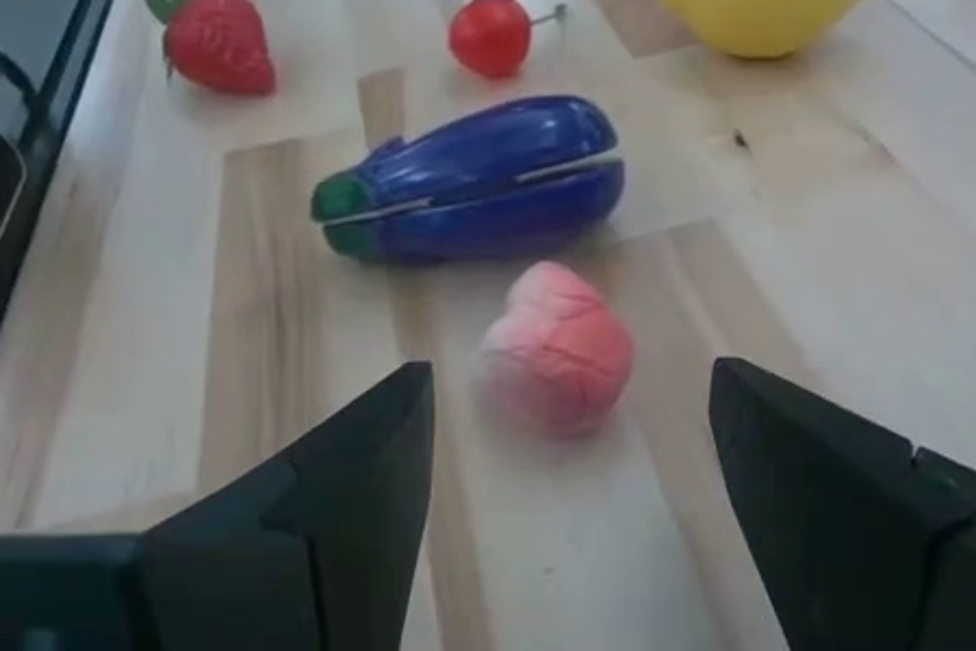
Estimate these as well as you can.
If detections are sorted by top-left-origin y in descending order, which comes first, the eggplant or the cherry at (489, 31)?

the eggplant

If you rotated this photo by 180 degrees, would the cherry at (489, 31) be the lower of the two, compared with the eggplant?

yes

